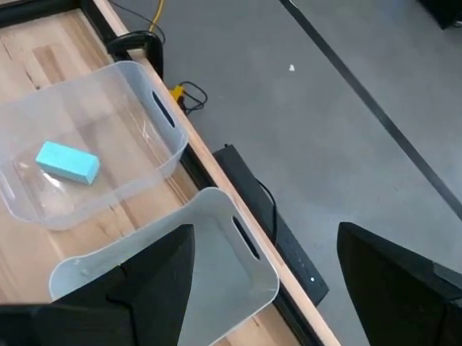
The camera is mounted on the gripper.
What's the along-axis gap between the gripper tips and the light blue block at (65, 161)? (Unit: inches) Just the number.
11

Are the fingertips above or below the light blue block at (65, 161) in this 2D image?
below

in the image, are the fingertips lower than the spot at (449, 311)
no

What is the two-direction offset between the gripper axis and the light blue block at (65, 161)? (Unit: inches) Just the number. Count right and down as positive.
[-9, 2]

